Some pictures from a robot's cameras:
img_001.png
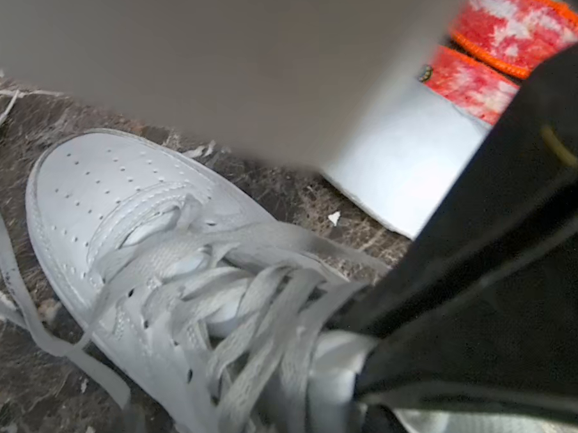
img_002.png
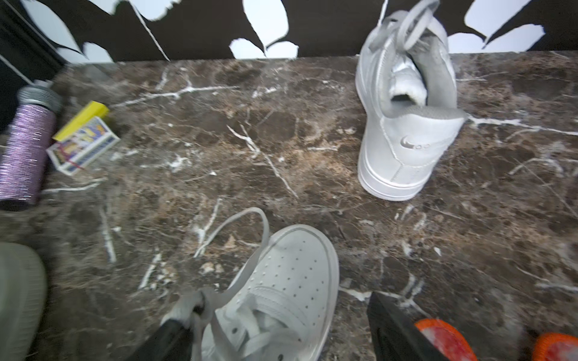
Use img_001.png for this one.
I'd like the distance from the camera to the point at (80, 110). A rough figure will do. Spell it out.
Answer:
two hundred sixty-one millimetres
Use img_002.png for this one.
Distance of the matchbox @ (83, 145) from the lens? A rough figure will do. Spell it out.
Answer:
three hundred twenty-five millimetres
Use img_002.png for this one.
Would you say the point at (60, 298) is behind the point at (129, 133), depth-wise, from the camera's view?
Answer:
nope
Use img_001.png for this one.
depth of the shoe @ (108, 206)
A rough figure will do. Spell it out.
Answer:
one hundred seventy-five millimetres
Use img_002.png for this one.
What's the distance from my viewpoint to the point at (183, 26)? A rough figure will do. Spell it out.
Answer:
three hundred ninety-two millimetres
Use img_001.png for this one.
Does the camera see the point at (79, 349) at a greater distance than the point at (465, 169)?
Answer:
yep
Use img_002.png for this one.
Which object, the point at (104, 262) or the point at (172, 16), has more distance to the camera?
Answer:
the point at (172, 16)
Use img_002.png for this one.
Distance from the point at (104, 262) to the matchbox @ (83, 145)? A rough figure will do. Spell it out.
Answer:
one hundred ninety-five millimetres
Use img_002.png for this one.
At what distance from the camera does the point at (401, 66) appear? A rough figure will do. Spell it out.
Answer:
two hundred thirty millimetres
